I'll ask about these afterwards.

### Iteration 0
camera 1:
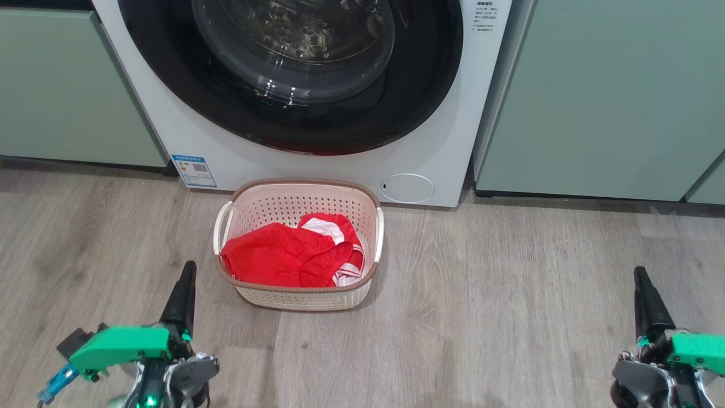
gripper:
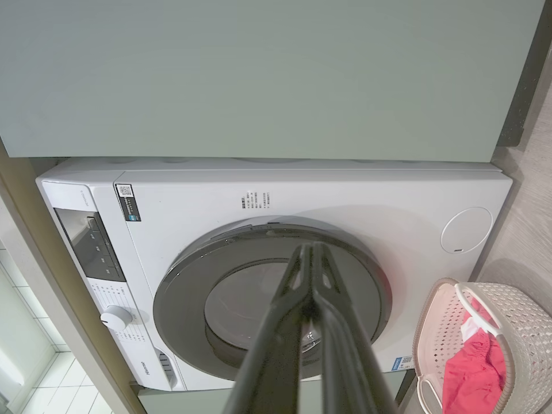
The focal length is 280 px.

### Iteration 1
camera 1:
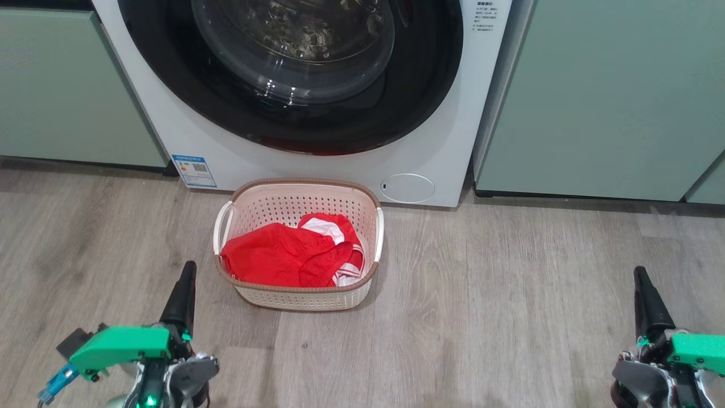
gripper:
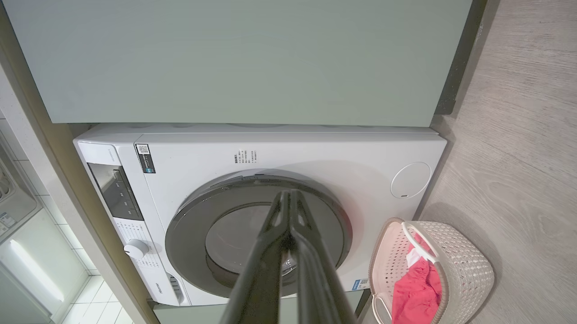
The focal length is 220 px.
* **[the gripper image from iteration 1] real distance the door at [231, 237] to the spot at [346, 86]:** 48.5 cm
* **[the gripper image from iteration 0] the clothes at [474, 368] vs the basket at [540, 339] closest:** The basket
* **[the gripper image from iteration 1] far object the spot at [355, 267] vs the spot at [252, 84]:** The spot at [355, 267]
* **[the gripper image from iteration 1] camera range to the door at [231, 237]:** 62.3 cm
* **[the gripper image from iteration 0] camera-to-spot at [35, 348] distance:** 138.1 cm
